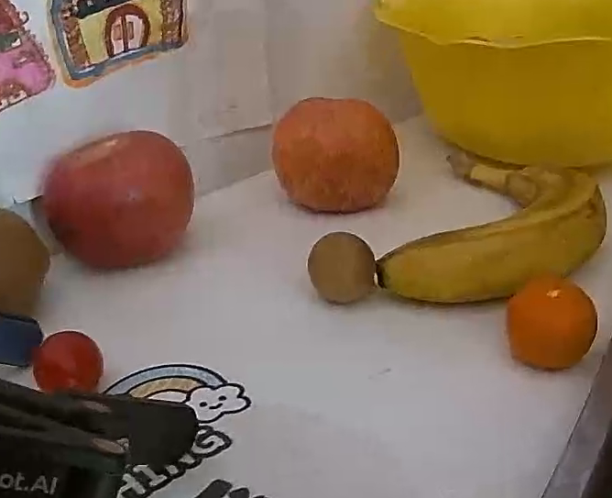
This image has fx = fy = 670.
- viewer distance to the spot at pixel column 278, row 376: 23.4 cm
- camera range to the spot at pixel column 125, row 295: 29.3 cm
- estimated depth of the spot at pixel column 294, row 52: 43.0 cm
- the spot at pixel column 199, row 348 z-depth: 25.4 cm
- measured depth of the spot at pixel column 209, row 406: 22.1 cm
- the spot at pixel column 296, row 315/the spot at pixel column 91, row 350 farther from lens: The spot at pixel column 296, row 315
